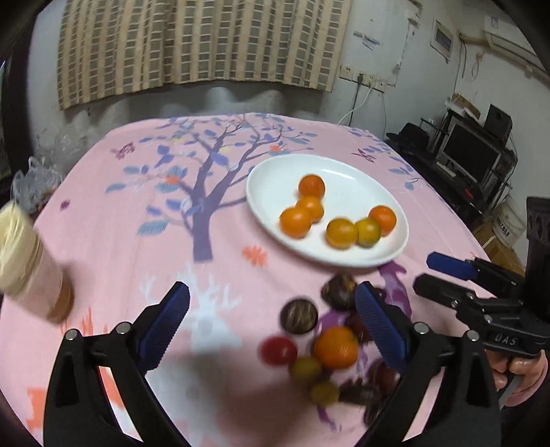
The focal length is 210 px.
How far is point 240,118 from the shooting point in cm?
55.9

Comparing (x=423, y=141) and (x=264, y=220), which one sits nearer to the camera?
(x=264, y=220)

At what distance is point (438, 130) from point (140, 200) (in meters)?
1.622

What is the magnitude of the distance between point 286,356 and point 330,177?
32.5 cm

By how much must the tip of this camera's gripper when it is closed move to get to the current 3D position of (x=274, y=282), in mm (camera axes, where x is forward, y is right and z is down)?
(91, 3, 26)

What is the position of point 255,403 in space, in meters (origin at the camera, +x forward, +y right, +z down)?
(0.131, -0.014, 0.149)

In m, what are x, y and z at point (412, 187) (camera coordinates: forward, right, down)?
(0.422, 0.338, -0.093)

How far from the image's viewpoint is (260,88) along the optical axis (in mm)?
887

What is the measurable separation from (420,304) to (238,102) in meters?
1.069

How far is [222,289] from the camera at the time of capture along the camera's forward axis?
0.681 feet

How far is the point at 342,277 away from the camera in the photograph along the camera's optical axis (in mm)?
211

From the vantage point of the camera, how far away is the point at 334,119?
1.082m

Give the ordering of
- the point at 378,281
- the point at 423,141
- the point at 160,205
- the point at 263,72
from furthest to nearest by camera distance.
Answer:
1. the point at 423,141
2. the point at 263,72
3. the point at 160,205
4. the point at 378,281

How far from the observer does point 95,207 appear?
0.248 m

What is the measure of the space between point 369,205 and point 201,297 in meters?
0.309

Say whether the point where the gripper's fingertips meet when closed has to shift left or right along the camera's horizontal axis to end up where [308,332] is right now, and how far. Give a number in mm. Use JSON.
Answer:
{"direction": "right", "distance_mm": 34}

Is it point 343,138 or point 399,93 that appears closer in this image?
point 343,138

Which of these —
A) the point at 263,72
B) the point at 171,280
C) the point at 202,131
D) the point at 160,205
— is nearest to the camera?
the point at 171,280

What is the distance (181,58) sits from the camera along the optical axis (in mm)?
579

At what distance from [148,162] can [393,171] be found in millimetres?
571

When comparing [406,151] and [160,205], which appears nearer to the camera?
[160,205]

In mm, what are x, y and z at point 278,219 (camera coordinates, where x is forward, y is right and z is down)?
(284, 9, -9)

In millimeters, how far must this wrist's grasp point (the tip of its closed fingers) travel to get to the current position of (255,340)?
85

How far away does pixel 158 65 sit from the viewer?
21.72 inches

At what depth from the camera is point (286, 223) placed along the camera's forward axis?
0.249 meters

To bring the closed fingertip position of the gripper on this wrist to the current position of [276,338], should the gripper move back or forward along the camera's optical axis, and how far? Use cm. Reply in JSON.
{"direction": "forward", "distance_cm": 2.9}

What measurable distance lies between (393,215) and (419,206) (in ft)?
0.554
